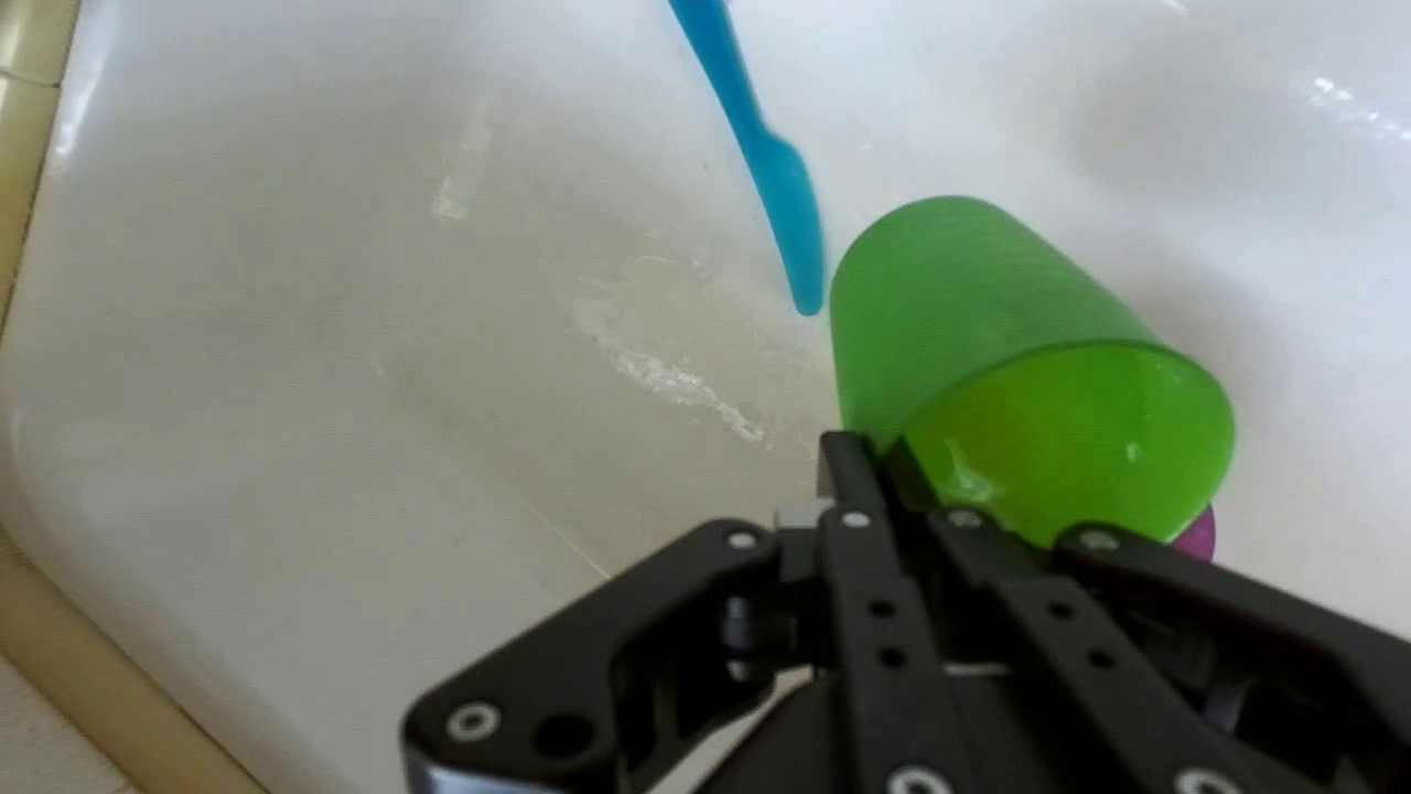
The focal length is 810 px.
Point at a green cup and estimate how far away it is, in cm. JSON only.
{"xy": [1061, 420], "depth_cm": 19.6}
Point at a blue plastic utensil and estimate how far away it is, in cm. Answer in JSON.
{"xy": [772, 158], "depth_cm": 34.7}
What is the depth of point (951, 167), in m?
0.33
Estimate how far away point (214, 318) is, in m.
0.37
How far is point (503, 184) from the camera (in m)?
0.40
